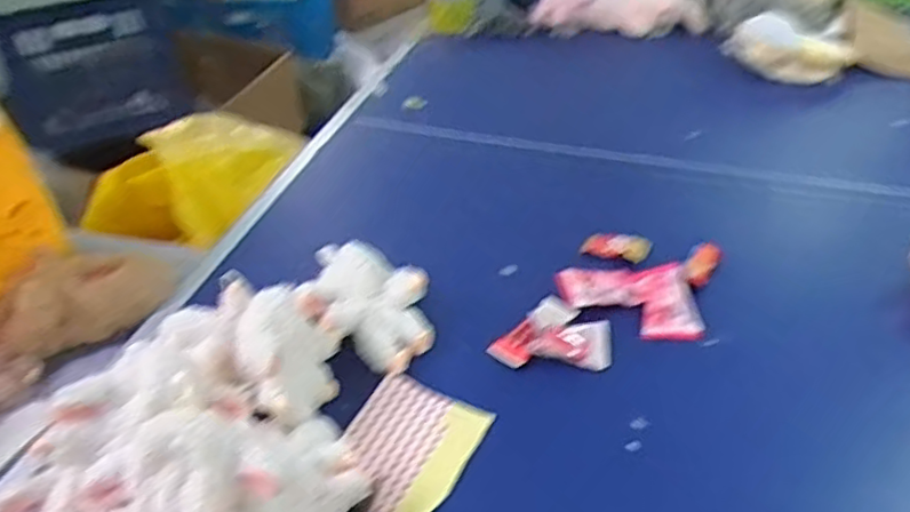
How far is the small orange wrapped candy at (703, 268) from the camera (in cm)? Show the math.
Opposite edges: (716, 245), (691, 286)
Real size ~ 5.2 cm
Apparent size = sqrt((716 - 691)**2 + (286 - 245)**2) = 48 px
Focal length ~ 700 px
Distance = focal length * real size / apparent size = 700 * 5.2 / 48 = 75.8 cm
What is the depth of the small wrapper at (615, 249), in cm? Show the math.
Opposite edges: (583, 241), (650, 252)
Real size ~ 7.4 cm
Apparent size = sqrt((650 - 583)**2 + (252 - 241)**2) = 68 px
Distance = focal length * real size / apparent size = 700 * 7.4 / 68 = 76.2 cm
